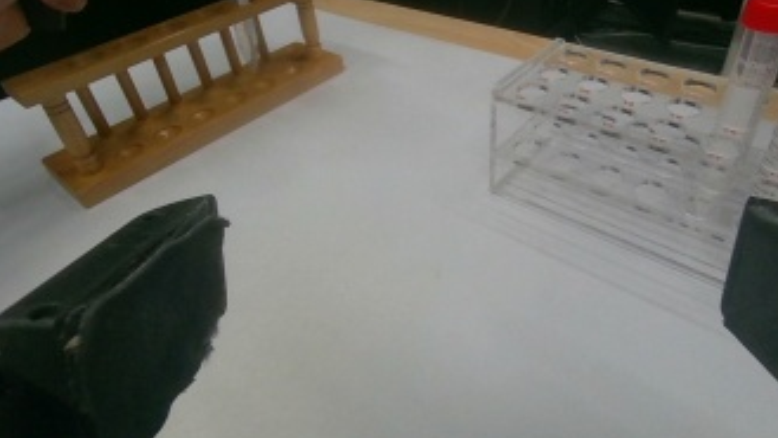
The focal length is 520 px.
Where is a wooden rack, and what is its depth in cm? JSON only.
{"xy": [102, 162], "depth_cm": 36.1}
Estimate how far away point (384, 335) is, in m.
0.248
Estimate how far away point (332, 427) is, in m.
0.214
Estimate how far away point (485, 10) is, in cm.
161.1
